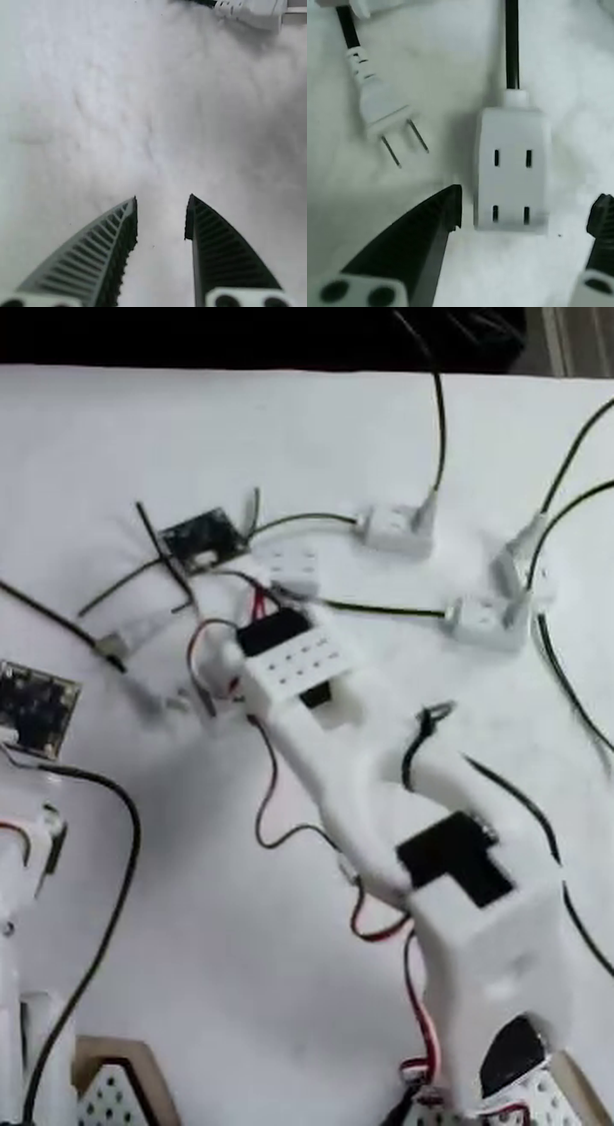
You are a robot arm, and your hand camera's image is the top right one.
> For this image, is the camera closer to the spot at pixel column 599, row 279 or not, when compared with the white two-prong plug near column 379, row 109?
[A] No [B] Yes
B
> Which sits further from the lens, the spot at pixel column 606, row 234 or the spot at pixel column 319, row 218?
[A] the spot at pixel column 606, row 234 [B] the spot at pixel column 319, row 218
B
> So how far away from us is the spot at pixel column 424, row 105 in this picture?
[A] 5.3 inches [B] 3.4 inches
A
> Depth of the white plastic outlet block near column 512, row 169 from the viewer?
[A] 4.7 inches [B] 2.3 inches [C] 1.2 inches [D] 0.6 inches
A
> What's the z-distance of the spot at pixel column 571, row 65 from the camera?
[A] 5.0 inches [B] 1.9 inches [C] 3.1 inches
A
